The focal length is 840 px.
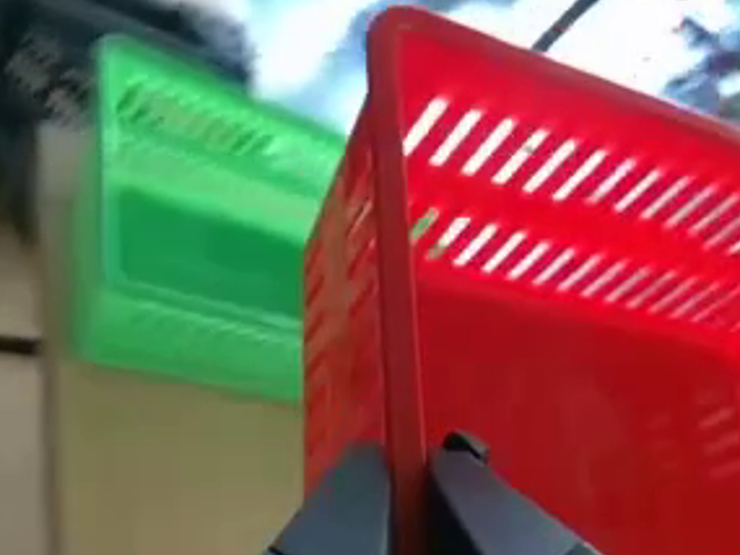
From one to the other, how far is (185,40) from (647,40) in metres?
2.64

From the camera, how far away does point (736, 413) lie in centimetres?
22.5

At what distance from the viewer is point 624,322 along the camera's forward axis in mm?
219

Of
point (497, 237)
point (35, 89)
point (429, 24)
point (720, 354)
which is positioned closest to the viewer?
point (429, 24)

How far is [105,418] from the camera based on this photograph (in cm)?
27.9

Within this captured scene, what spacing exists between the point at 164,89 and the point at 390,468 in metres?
0.28

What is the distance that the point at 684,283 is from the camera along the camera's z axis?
21.1cm

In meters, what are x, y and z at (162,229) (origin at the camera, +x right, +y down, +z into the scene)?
(-0.089, -0.020, 0.355)

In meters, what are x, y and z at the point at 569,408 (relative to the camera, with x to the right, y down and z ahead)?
(0.046, 0.031, 0.198)

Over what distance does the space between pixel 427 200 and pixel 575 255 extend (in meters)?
0.04

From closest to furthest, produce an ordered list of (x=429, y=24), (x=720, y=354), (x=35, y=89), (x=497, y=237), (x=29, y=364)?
(x=429, y=24), (x=497, y=237), (x=720, y=354), (x=29, y=364), (x=35, y=89)

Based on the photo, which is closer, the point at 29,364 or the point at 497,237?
the point at 497,237

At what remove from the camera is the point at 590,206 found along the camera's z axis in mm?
187

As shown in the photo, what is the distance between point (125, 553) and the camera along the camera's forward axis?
25.5 cm

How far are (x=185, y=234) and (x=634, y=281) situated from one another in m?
0.21

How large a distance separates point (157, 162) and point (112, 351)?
0.10 meters

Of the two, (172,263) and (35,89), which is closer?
(172,263)

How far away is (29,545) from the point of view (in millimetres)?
384

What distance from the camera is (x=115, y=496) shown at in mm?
265

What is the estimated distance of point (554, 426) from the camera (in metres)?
0.19

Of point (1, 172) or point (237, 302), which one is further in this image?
point (1, 172)

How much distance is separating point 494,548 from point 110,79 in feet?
0.99

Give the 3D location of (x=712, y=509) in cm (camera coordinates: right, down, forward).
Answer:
(8.3, 5.6, 20.5)
